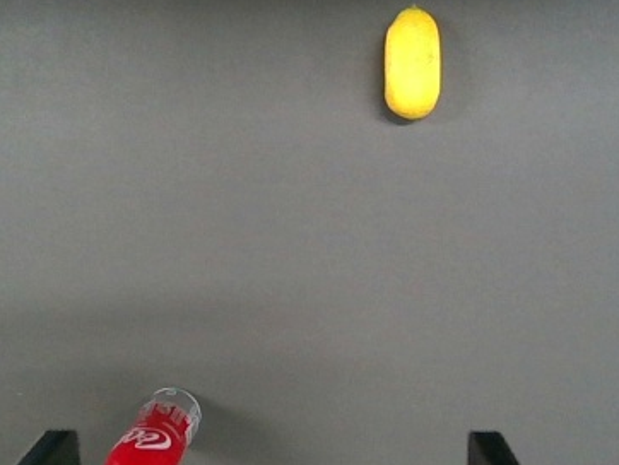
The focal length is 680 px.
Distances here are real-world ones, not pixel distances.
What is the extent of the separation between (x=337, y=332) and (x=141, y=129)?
0.807ft

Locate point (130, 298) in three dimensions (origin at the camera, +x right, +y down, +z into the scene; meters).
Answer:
(-0.158, 0.058, 0.603)

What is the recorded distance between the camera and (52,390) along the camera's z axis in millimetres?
623

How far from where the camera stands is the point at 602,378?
60.5 centimetres

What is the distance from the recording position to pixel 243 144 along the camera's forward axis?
0.578 m

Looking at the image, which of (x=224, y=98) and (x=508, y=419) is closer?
(x=224, y=98)

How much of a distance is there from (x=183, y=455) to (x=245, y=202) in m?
0.220

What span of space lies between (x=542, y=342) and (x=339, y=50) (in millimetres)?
310

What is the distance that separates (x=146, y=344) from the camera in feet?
2.005

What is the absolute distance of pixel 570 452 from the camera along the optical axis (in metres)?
0.619

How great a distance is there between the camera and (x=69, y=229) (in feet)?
1.949

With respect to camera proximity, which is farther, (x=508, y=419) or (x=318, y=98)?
(x=508, y=419)

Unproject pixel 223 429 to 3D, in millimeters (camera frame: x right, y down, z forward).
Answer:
(-78, 179, 620)

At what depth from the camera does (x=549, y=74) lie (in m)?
0.560

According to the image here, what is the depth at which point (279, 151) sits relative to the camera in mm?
578

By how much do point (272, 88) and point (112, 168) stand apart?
15.5 centimetres

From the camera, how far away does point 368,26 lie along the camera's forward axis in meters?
0.558

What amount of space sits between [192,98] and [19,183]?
0.169 metres

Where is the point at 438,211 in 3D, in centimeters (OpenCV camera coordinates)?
(11.1, -1.8, 58.2)

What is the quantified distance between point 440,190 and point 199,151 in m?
0.209
